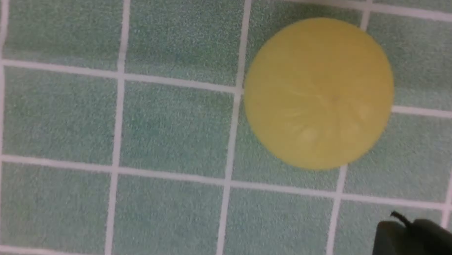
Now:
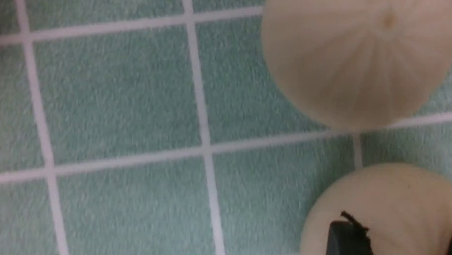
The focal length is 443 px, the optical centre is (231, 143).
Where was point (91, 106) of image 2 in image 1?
out of view
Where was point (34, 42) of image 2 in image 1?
out of view
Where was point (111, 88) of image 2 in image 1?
out of view
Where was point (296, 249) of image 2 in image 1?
out of view
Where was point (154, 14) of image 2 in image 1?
out of view
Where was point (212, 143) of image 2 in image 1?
out of view
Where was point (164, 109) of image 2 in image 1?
out of view
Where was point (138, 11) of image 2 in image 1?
out of view
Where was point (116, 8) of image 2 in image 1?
out of view
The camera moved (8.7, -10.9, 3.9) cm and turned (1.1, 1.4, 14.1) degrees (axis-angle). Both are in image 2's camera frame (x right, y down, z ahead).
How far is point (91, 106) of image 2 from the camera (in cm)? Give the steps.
In image 1: out of view, so can't triangulate
Depth ≈ 13.5 cm
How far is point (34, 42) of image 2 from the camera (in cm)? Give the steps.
In image 1: out of view, so can't triangulate
Depth ≈ 13.2 cm
